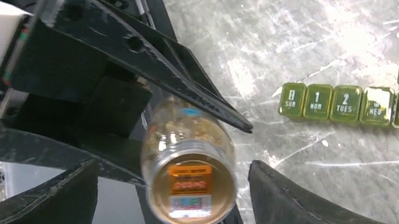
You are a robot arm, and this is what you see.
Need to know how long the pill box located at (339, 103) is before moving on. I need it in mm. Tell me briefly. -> 40 mm.
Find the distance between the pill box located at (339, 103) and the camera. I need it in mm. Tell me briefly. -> The pill box located at (339, 103) sits about 343 mm away.
